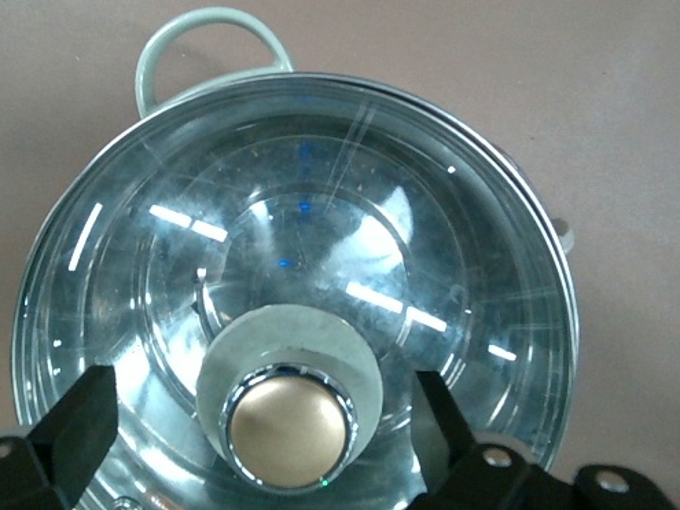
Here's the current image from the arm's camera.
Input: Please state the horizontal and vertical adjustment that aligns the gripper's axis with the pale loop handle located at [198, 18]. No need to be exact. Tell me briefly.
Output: Just 4 centimeters to the left and 14 centimeters up.
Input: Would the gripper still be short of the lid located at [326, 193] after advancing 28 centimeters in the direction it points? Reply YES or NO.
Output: NO
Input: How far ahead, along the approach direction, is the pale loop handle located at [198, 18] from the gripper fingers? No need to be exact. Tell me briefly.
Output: About 12 centimeters along the axis.
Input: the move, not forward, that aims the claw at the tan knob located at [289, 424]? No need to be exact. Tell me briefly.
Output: Adjust 1 centimeter to the right and 1 centimeter down.
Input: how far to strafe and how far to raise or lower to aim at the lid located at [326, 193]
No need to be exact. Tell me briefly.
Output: Move the gripper 3 centimeters to the right and 5 centimeters up.
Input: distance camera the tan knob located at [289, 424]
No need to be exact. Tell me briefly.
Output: I'd say 17 centimeters.
